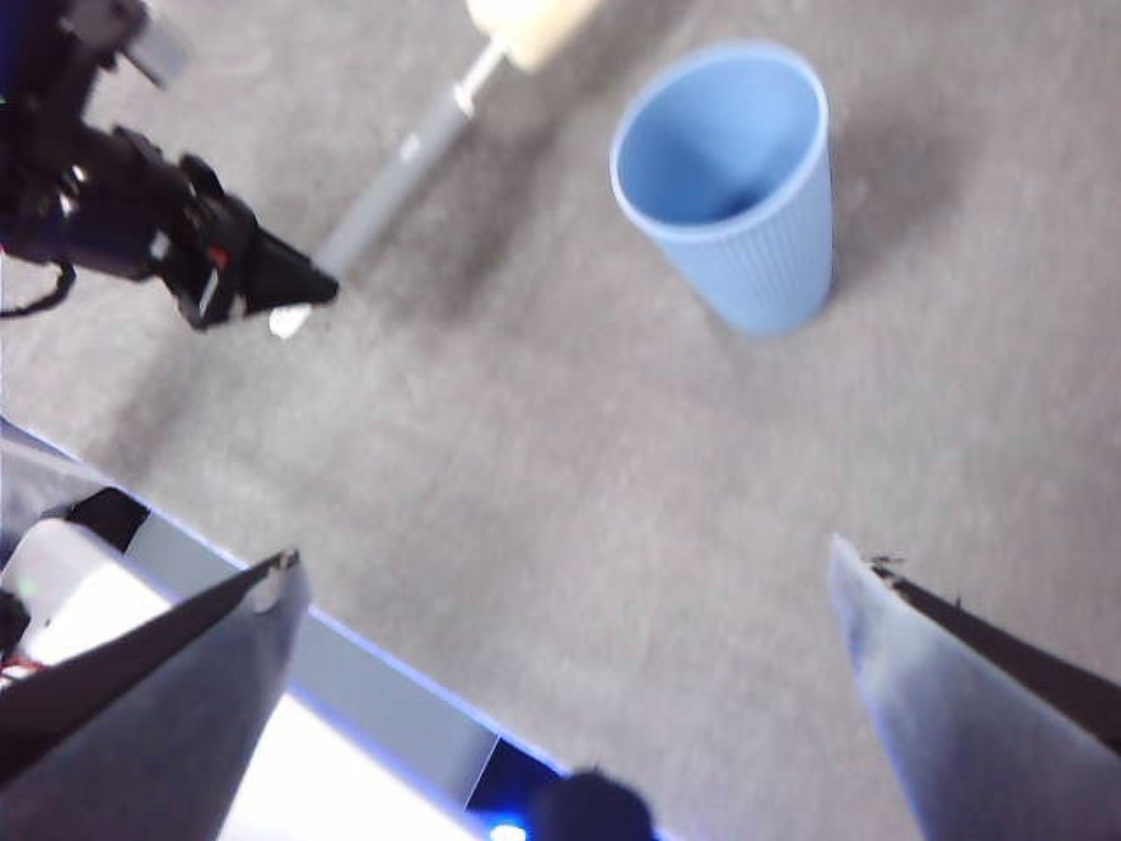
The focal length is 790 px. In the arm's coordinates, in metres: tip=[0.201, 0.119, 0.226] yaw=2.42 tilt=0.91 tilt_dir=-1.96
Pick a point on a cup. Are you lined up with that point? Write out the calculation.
Cup: pixel (729, 183)
Where the gripper would land if lowered straight down: (783, 716)
Error right in the picture: about 0.010 m, ignoring height (the point only appears left of the landing spot because of the viewpoint)
Error up in the picture: about 0.226 m
Picture right, in the arm's axes = (cos(yaw), sin(yaw)) = (cos(2.42), sin(2.42)) = (-0.751, 0.661)
Picture up, in the arm's axes = (-sin(yaw), cos(yaw)) = (-0.661, -0.751)
Move = error right * picture right + error up * picture up = 0.010 * (-0.751, 0.661) + 0.226 * (-0.661, -0.751) = (-0.157, -0.163) m
Target = tip + move = (0.201, 0.119) + (-0.157, -0.163) = (0.044, -0.044) m
Length of the move = sqrt((-0.157)^2 + (-0.163)^2) = 0.226 m
Lined up (within 0.02 m)? 0.226 >= 0.02, so no
